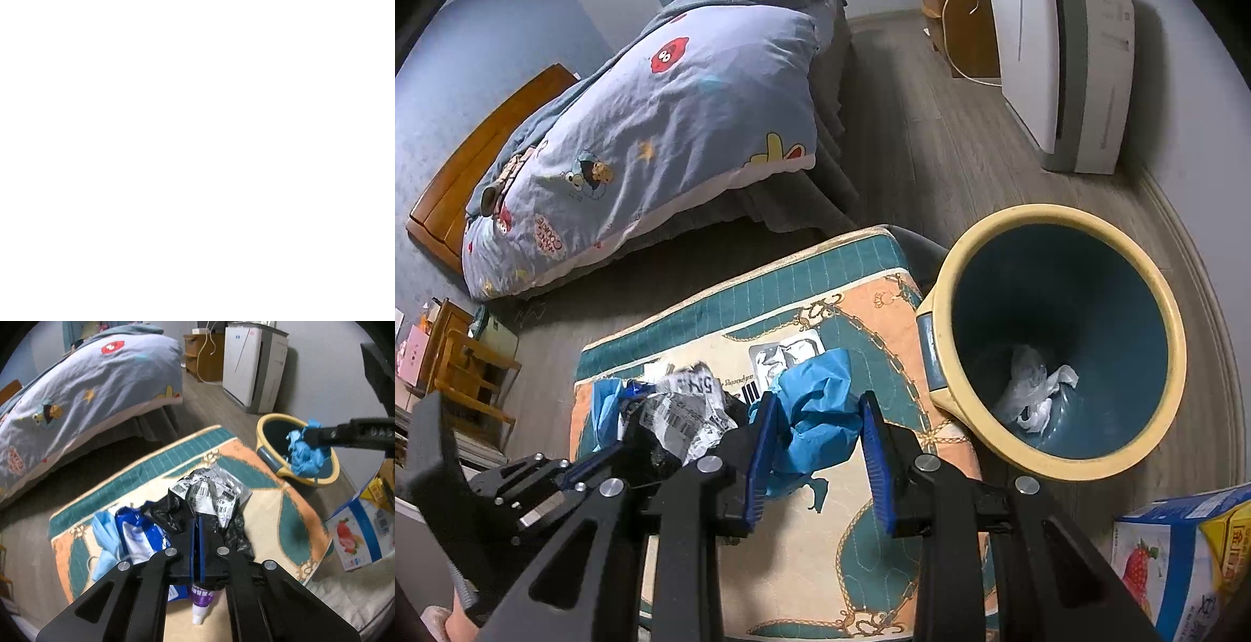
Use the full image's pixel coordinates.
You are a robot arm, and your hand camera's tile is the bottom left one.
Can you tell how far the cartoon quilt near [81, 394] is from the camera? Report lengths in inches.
11.5 in
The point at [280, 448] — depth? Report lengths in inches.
18.5 in
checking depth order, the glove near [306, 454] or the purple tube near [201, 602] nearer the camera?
the glove
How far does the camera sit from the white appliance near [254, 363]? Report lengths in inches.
22.7 in
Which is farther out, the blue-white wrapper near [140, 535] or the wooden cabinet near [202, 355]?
the wooden cabinet
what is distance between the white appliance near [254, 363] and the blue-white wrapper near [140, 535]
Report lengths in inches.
35.3 in
